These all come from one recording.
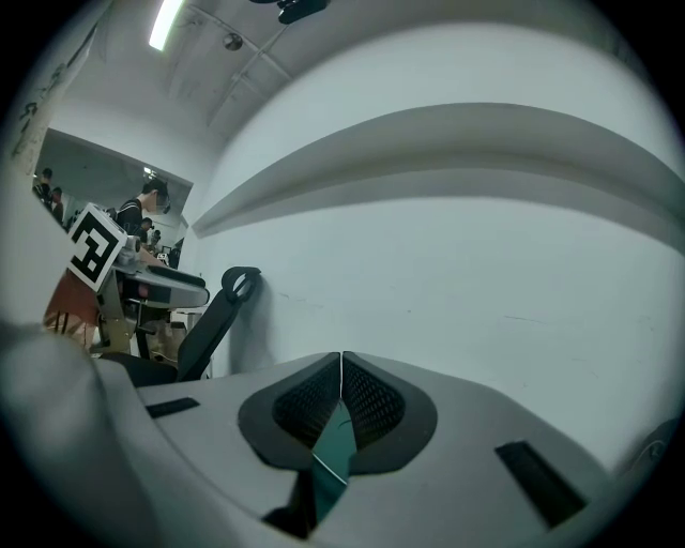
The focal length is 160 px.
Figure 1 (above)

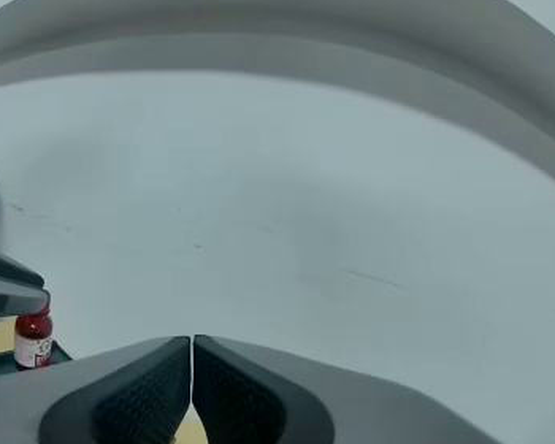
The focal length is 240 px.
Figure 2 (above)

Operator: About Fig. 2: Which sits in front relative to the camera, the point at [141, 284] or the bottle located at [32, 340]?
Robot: the bottle located at [32, 340]
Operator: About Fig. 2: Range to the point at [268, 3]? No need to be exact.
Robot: 14 in
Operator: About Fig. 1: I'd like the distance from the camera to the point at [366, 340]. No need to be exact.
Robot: 16 in
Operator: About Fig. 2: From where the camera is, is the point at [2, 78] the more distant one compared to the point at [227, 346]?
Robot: yes
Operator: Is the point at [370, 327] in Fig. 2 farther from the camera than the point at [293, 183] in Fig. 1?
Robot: no
